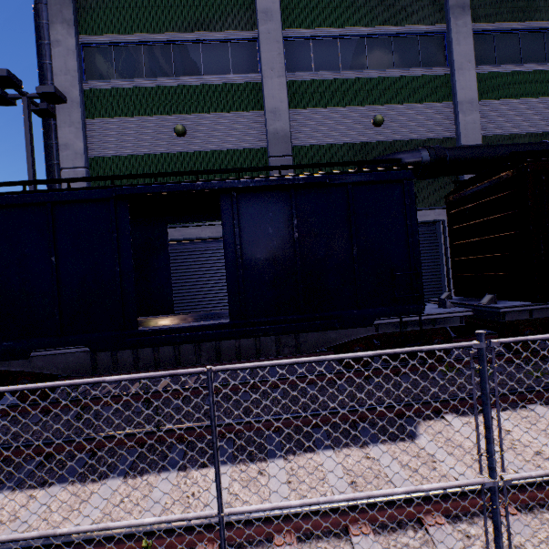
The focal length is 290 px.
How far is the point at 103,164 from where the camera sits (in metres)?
11.4

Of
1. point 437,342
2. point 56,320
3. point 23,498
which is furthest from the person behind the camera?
point 437,342

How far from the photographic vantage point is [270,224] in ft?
21.9

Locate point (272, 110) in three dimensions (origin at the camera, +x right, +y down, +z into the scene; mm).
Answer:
(-70, -6540, 11706)

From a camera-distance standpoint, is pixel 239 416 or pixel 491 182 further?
pixel 491 182

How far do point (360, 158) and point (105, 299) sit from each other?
10693 millimetres

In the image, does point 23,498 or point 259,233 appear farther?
point 259,233

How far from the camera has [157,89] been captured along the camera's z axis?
38.1 ft

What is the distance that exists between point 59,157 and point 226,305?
28.0ft

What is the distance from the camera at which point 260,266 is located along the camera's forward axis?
21.7ft

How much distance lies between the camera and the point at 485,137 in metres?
12.5

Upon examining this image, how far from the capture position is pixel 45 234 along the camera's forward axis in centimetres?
633

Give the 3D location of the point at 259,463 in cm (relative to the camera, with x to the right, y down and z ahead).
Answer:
(-21, 274, 418)

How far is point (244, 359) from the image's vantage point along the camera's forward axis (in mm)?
6720

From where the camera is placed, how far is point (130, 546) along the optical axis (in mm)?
2854

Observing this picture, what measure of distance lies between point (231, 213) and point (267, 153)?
637 cm

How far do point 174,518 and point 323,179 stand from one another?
245 inches

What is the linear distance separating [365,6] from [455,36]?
3.96m

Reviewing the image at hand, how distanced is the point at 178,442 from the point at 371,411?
333 centimetres

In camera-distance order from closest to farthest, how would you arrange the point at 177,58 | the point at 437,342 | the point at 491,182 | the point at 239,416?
the point at 239,416
the point at 437,342
the point at 491,182
the point at 177,58

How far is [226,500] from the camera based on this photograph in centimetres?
352

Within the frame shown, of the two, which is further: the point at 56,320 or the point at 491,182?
the point at 491,182

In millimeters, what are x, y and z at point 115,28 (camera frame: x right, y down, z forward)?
(-6299, -9711, 11562)
